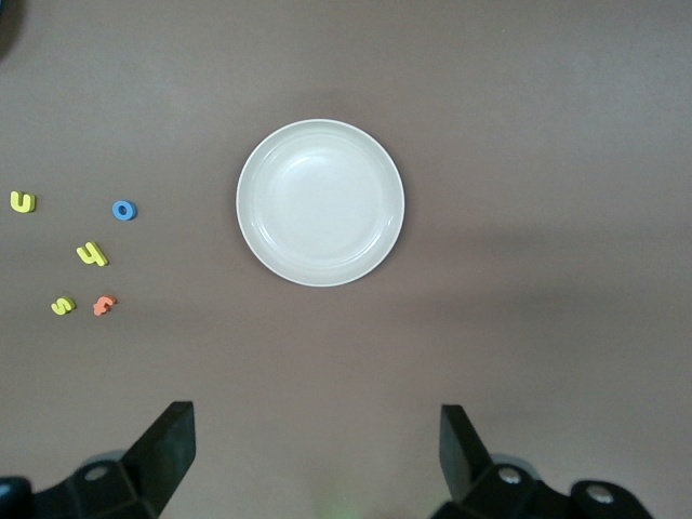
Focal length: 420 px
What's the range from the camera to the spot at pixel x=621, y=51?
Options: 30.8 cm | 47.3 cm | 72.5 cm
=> 47.3 cm
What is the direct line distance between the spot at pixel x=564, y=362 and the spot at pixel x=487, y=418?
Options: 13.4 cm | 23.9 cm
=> 13.4 cm
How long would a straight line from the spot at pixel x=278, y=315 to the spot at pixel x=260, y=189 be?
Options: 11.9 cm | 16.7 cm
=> 16.7 cm
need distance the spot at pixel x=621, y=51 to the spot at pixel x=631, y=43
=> 1.3 cm
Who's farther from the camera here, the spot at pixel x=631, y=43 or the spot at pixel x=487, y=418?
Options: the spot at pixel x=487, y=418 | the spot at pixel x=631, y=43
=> the spot at pixel x=487, y=418
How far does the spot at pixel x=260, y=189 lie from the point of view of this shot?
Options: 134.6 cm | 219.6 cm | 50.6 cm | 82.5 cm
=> 50.6 cm
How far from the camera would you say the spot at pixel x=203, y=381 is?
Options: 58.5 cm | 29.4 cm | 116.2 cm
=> 58.5 cm
